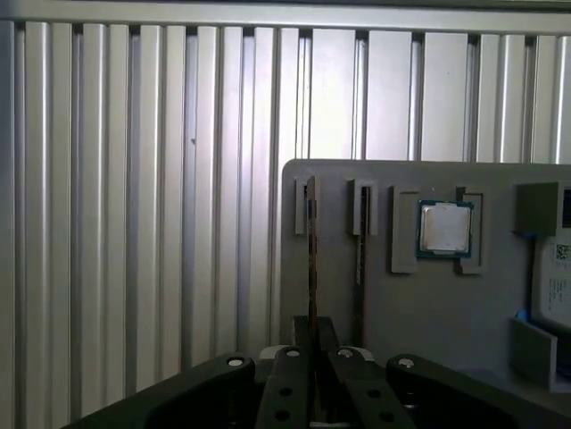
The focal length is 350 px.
how wide the square silver processor is? No need to be exact. Reply in plain English.

About 3 centimetres, judging by the image.

How far does the pale grey plastic holder tray seen at (447, 312) sit from the square silver processor seen at (444, 221)? No need to be exact. Reply in plain English.

Best guess: 7 centimetres.

